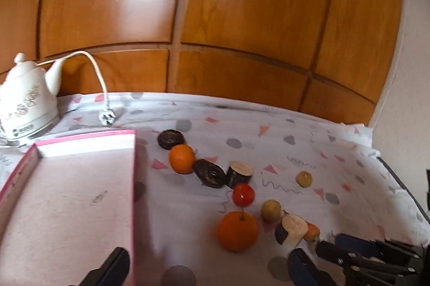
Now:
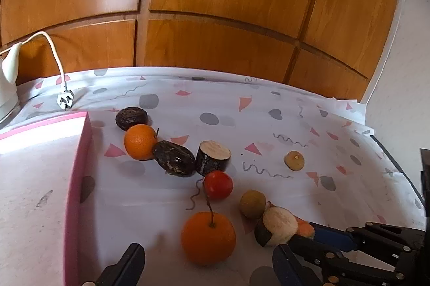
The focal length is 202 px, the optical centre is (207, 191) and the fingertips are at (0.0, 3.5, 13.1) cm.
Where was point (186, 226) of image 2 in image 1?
[222, 221]
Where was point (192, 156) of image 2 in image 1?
[223, 172]
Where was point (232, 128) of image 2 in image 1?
[253, 151]
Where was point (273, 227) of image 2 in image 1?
[289, 228]
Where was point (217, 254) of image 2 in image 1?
[245, 242]
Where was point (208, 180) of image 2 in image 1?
[236, 190]
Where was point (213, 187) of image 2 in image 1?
[241, 195]
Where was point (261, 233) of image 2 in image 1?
[280, 233]
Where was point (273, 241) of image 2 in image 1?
[289, 239]
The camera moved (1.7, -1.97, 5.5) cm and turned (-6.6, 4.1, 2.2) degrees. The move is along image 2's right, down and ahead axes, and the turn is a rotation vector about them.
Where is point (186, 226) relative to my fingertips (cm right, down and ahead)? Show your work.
Same point in image 1: (222, 221)
Lens distortion: small
Without the rotation = (222, 221) rotated by (6.6, -4.1, -2.2) degrees = (208, 197)
Disparity in y = 197 - 226 = -29 px
Pixels from centre = 197 - 191 = 6 px
Depth = (focal length × move down - pixels from centre × move ahead) / disparity = (202 × (-1.97) - 6 × 5.5) / (-29) = (-397.94 - 33) / (-29) = -430.94 / (-29) = 14.9 cm
Right of the camera = (x - centre x) × depth / focal length = (186 - 207) × 14.9 / 202 = -1.5 cm
Down from the camera = (y - centre y) × depth / focal length = (226 - 191) × 14.9 / 202 = 2.6 cm
Offset = (right, down, depth) - fingertips = (-1.5, 2.6, 14.9) - (0.0, 3.5, 13.1) = (-1.5, -0.9, 1.8) cm
Would closing now pinch that exact spot? no
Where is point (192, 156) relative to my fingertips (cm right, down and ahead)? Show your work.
Same point in image 1: (223, 172)
Lens distortion: too large to triangulate
Depth by eye ≈ 20.6 cm
Right of the camera = (x - centre x) × depth / focal length = (192 - 207) × 20.6 / 202 = -1.5 cm
Down from the camera = (y - centre y) × depth / focal length = (156 - 191) × 20.6 / 202 = -3.6 cm
Offset = (right, down, depth) - fingertips = (-1.5, -3.6, 20.6) - (0.0, 3.5, 13.1) = (-1.5, -7.1, 7.5) cm
Would closing now pinch that exact spot? no
